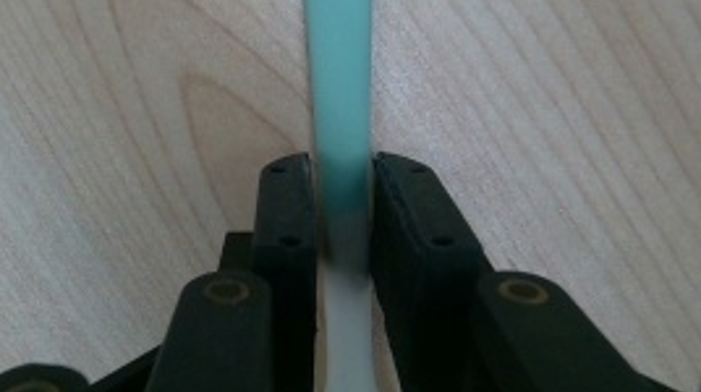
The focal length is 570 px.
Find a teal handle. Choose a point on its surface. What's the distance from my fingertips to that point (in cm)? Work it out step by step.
Where the fingertips would meet: at (339, 197), depth ≈ 11.2 cm
Teal handle: at (343, 137), depth ≈ 9.4 cm
Forward = object depth - fingertip depth = 9.4 - 11.2 = -1.8 cm
Right of the fingertips ≈ -0.1 cm
Down from the fingertips ≈ -1.1 cm
Total distance = √(forward² + right² + down²) = √((-1.8)² + (-0.1)² + (-1.1)²) = 2.1 cm
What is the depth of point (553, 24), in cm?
11.2
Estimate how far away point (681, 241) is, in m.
0.12
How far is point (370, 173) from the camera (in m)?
0.10
